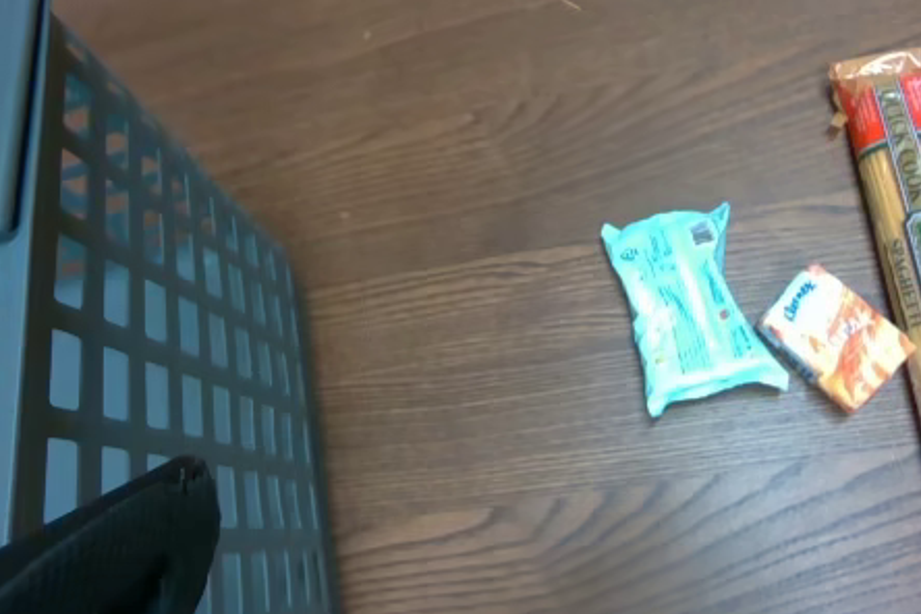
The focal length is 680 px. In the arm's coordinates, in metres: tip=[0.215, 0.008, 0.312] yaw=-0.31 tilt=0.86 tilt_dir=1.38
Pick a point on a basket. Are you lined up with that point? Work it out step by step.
Basket: pixel (100, 326)
Going straight down, the gripper lands at: (639, 524)
Offset right in the picture: about -0.180 m
Offset up in the picture: about 0.062 m
Picture right, in the arm's axes = (cos(yaw), sin(yaw)) = (cos(-0.31), sin(-0.31)) = (0.952, -0.305)
Picture up, in the arm's axes = (-sin(yaw), cos(yaw)) = (0.305, 0.952)
Move = offset right * picture right + offset up * picture up = -0.180 * (0.952, -0.305) + 0.062 * (0.305, 0.952) = (-0.152, 0.114) m
Goal = tip + move = (0.215, 0.008) + (-0.152, 0.114) = (0.063, 0.122) m
Distance to move = sqrt((-0.152)^2 + 0.114^2) = 0.190 m
Lined up (within 0.02 m)? 0.190 >= 0.02, so no
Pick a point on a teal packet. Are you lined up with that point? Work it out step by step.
Teal packet: pixel (706, 357)
Going straight down, the gripper lands at: (639, 524)
Offset right in the picture: about 0.042 m
Offset up in the picture: about 0.090 m
Picture right, in the arm's axes = (cos(yaw), sin(yaw)) = (cos(-0.31), sin(-0.31)) = (0.952, -0.305)
Picture up, in the arm's axes = (-sin(yaw), cos(yaw)) = (0.305, 0.952)
Move = offset right * picture right + offset up * picture up = 0.042 * (0.952, -0.305) + 0.090 * (0.305, 0.952) = (0.067, 0.073) m
Goal = tip + move = (0.215, 0.008) + (0.067, 0.073) = (0.282, 0.081) m
Distance to move = sqrt(0.067^2 + 0.073^2) = 0.099 m
Lined up (within 0.02 m)? 0.099 >= 0.02, so no
